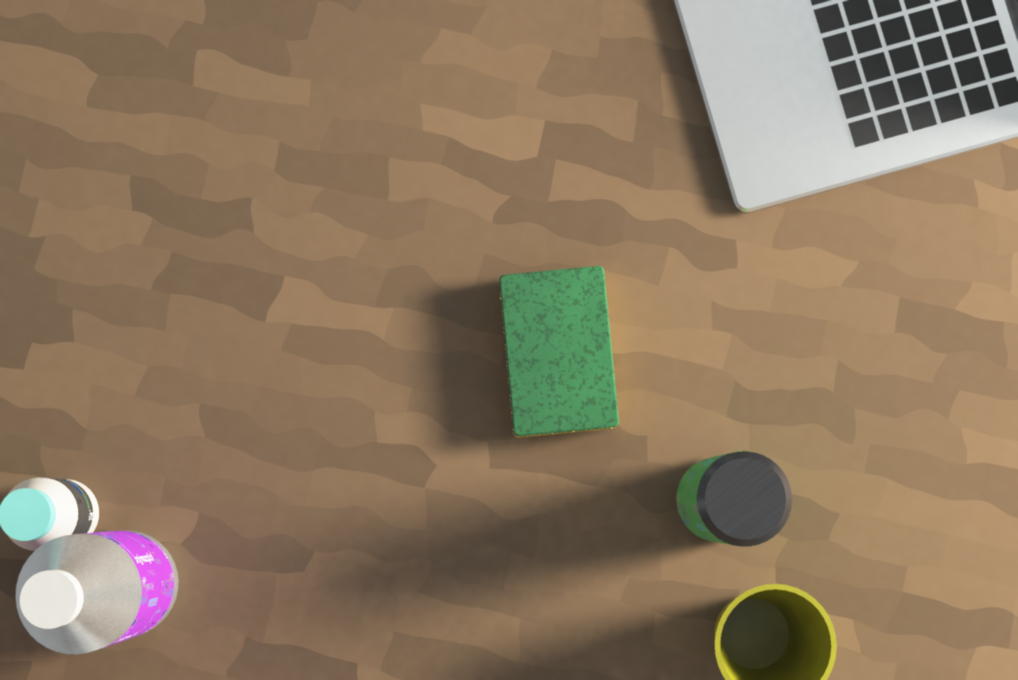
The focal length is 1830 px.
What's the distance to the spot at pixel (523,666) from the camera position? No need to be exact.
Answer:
114 centimeters
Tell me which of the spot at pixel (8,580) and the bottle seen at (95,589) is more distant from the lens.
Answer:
The spot at pixel (8,580)
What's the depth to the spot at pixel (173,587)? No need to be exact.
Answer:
113 centimeters
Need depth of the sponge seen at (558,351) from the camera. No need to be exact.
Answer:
113 centimeters
